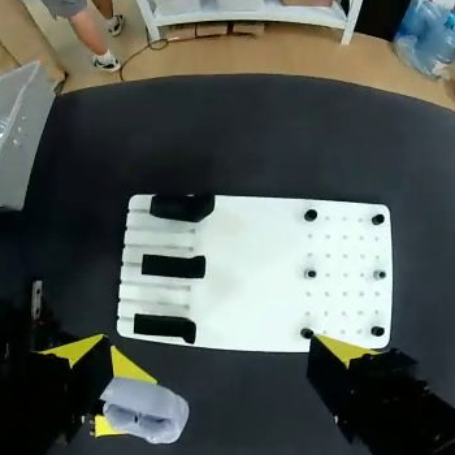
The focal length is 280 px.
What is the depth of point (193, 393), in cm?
26.3
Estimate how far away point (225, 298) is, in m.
0.27
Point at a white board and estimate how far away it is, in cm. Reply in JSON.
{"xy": [254, 300], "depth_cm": 26.8}
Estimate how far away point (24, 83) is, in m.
0.31
